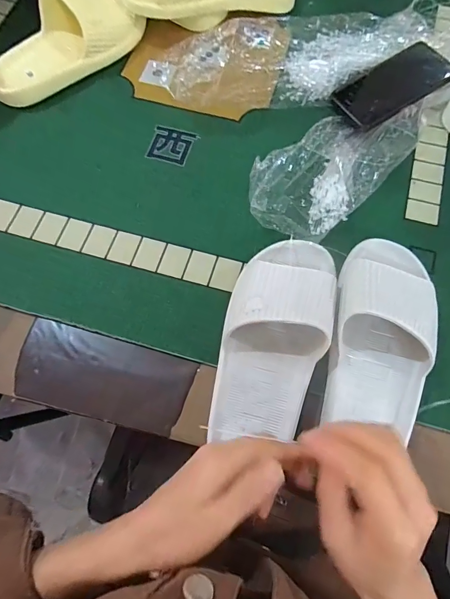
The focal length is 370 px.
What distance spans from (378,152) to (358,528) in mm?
412

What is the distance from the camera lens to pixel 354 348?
0.35 m

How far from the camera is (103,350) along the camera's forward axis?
398mm

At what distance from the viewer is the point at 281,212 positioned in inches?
16.69

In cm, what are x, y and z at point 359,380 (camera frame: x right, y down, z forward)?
(13.3, 8.0, 34.7)

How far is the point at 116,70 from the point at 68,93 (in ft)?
0.25

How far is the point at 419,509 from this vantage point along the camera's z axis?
199 millimetres

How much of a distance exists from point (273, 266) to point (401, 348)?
0.15 metres

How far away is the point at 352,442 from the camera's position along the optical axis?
0.691ft

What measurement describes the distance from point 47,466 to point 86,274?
2.798 feet

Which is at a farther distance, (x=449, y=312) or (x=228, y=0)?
(x=228, y=0)

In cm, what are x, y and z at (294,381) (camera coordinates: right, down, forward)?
(6.8, 8.0, 34.9)

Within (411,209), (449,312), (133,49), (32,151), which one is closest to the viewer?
(449,312)

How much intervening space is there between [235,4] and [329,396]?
0.60 m

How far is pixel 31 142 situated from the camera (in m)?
0.51

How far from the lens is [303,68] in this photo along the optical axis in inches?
19.74

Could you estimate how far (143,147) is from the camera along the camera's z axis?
0.52 meters

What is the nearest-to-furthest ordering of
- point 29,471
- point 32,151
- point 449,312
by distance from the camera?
point 449,312 < point 32,151 < point 29,471

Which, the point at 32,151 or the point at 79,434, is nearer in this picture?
the point at 32,151

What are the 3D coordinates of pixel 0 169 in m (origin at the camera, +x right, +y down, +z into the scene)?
(-0.284, -0.164, 0.499)

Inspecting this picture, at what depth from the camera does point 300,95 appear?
0.50 m

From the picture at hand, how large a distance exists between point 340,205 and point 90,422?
961 millimetres

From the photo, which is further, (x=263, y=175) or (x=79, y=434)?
(x=79, y=434)
